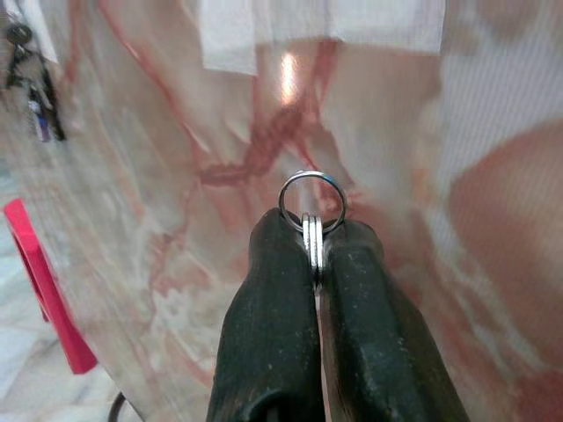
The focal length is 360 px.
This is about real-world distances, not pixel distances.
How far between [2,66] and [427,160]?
0.456 metres

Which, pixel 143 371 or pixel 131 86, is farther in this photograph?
pixel 143 371

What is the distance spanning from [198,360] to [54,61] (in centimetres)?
27.2

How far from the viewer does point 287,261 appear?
0.241ft

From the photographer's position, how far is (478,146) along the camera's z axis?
0.094 meters

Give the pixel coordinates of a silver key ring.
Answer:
[312, 198]

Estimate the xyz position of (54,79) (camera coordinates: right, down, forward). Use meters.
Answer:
(-0.192, -0.108, 0.296)

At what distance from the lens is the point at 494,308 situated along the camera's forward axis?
0.356 feet

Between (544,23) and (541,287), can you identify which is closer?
(544,23)

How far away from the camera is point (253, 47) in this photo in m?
0.134

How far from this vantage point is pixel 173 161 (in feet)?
0.686

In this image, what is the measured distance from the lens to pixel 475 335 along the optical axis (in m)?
0.117

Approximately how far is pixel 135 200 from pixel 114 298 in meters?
0.232

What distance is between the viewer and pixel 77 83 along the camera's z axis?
264 mm

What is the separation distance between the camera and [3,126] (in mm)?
514

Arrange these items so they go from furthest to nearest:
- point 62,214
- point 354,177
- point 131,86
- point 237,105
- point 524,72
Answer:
point 62,214 > point 131,86 > point 237,105 > point 354,177 > point 524,72

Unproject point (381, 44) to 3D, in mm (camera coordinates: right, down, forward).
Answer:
(27, -47, 101)

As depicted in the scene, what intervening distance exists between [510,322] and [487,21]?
84 millimetres
